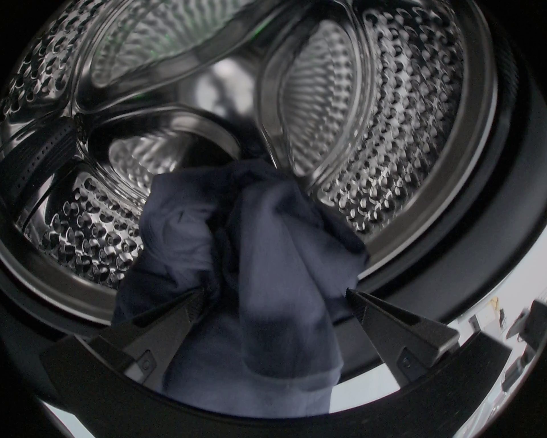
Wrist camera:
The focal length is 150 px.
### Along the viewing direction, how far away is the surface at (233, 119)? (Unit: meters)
0.168

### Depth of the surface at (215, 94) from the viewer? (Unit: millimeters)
138

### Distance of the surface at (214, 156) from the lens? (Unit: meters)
0.203

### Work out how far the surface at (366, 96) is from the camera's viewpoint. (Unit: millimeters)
183

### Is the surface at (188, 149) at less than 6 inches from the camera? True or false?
False

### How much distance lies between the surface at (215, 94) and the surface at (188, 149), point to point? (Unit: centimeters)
8.9

